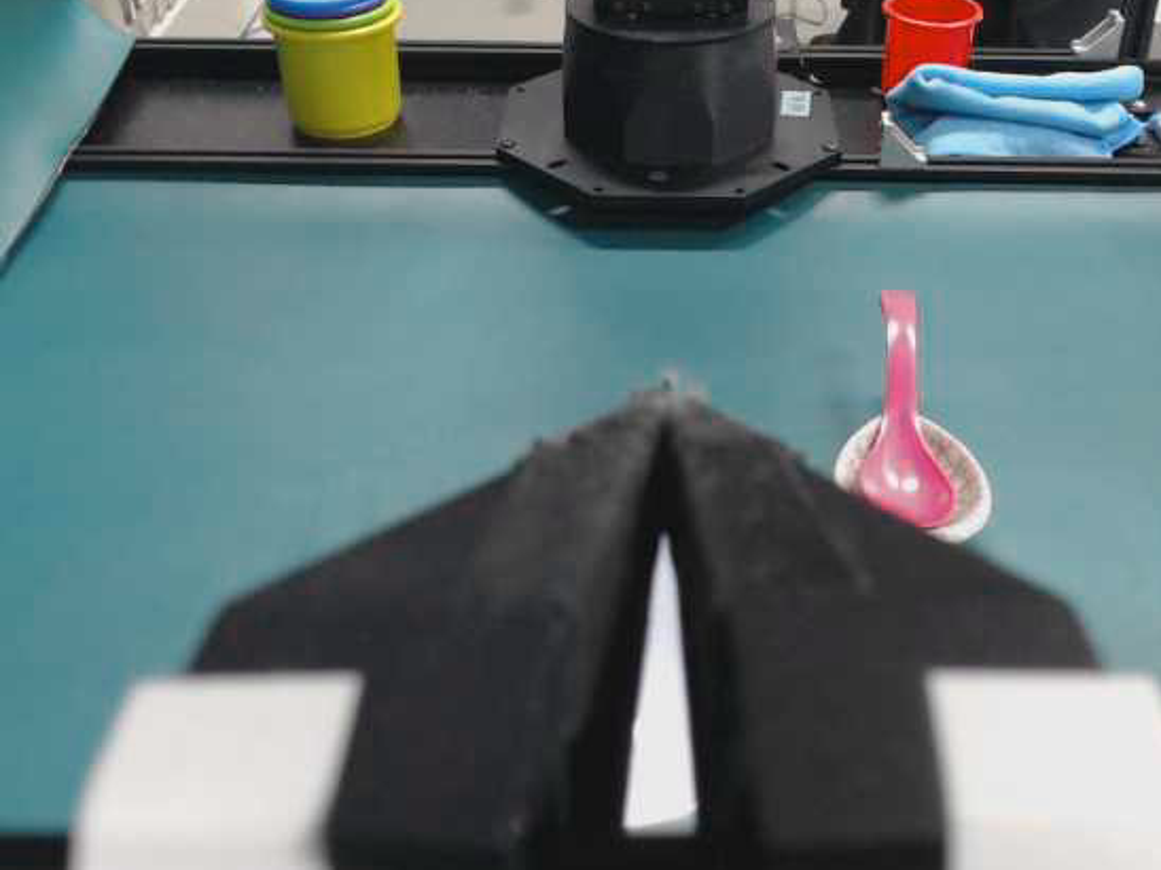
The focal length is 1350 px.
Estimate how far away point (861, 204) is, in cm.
76.4
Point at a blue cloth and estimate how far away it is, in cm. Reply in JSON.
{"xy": [1017, 106], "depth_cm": 81.4}
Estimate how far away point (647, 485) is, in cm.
10.4
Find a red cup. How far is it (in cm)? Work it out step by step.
Position in the image: (931, 32)
Edge pixels: (884, 42), (973, 42)
Apparent span = 973 - 884 = 89 px
Actual span: about 5.6 cm
Distance = focal length * actual span / apparent span = 1350 * 5.6 / 89 = 84.9 cm
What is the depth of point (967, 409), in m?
0.61
